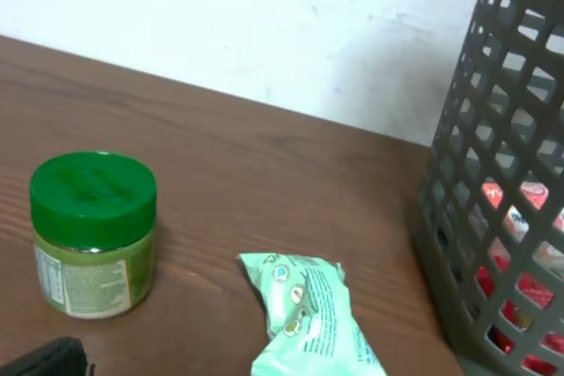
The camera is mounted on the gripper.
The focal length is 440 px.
Question: How far does the green-lidded jar located at (96, 185) extend at its longest?
Answer: about 9.9 centimetres

Question: Between the green-lidded jar located at (96, 185) and the mint-green packet located at (316, 357), what's the distance?
Answer: about 15.4 centimetres

Question: How far away from the viewer does the green-lidded jar located at (96, 185) sit?
Answer: about 24.4 centimetres

Question: Give me the range from the camera to the mint-green packet located at (316, 357).
Answer: about 24.0 centimetres

